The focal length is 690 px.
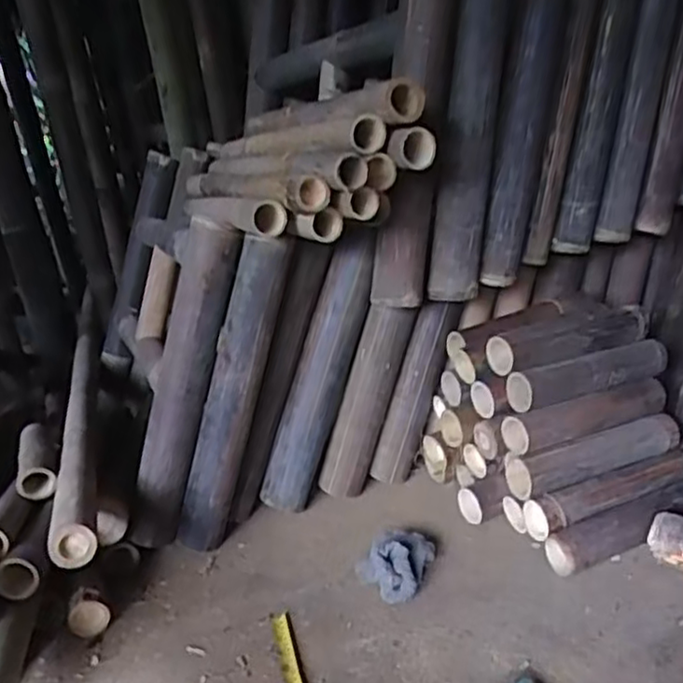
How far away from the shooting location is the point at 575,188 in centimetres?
106.3

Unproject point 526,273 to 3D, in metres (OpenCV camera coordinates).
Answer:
(0.293, -0.107, 1.093)

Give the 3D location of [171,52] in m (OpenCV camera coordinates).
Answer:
(-0.418, -0.709, 1.695)

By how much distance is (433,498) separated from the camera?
3.645 ft

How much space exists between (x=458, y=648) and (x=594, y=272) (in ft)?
2.122

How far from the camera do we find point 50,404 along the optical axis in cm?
159.5

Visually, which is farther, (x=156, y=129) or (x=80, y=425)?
(x=156, y=129)

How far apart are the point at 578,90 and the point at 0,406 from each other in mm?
1410

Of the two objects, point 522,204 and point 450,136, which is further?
point 522,204

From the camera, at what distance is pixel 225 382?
996 mm

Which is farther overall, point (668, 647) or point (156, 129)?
point (156, 129)

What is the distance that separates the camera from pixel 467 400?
1.040m

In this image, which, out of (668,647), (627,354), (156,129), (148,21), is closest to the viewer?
(668,647)

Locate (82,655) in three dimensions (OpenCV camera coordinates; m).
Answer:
(-0.333, 0.404, 0.889)

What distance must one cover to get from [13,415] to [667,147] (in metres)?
1.459

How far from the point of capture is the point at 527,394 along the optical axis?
952 mm

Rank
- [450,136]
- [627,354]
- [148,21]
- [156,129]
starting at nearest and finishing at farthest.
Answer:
1. [450,136]
2. [627,354]
3. [148,21]
4. [156,129]

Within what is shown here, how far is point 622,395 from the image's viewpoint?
1.014 metres

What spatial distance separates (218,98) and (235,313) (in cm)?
93.7

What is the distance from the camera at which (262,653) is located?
853 millimetres

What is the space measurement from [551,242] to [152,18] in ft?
3.602

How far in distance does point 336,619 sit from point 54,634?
0.390 metres

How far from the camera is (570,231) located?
3.550ft
